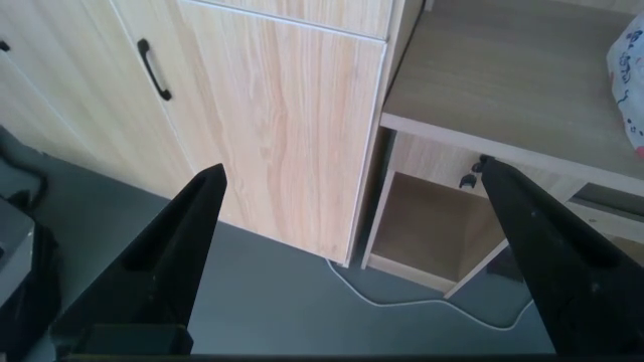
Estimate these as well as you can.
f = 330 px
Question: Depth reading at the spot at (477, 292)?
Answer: ~1.065 m

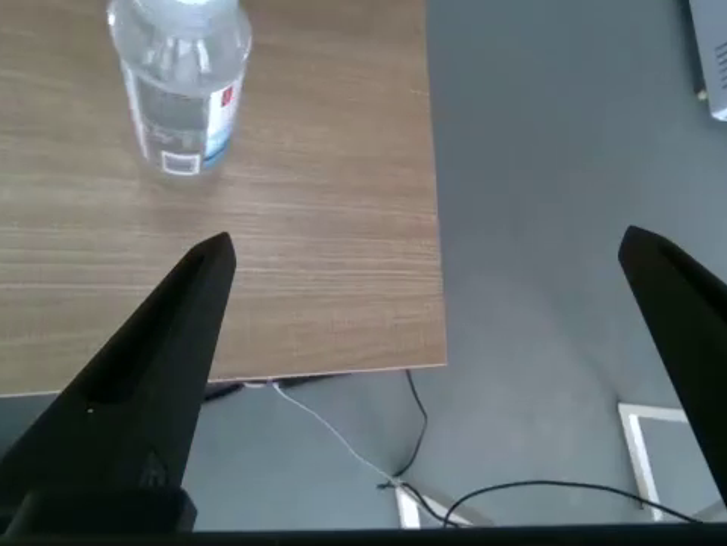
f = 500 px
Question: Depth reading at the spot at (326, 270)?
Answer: ~0.383 m

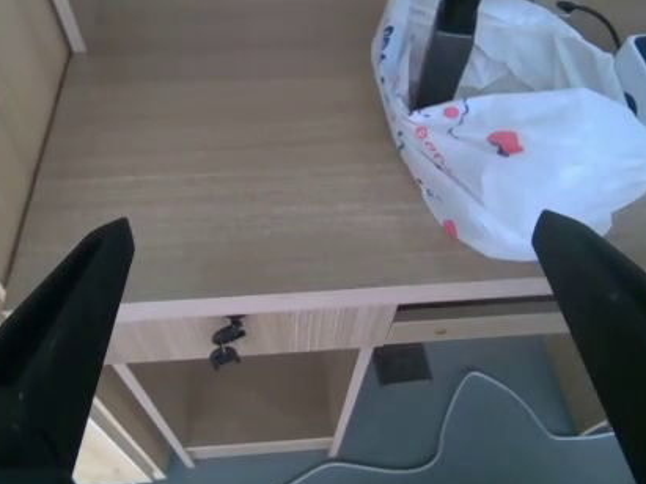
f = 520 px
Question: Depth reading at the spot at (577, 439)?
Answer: ~1.070 m

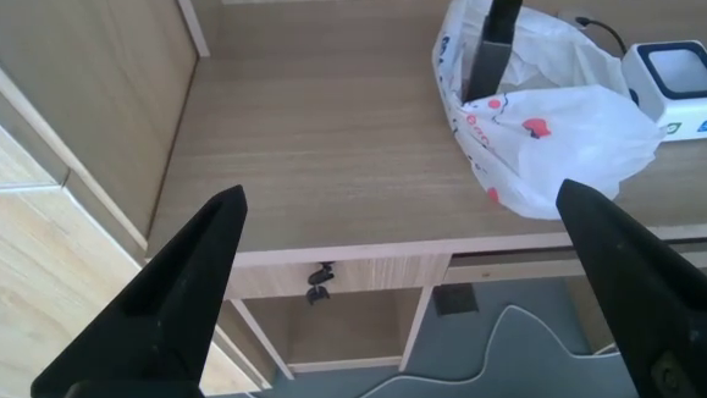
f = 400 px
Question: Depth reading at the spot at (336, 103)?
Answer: ~0.532 m

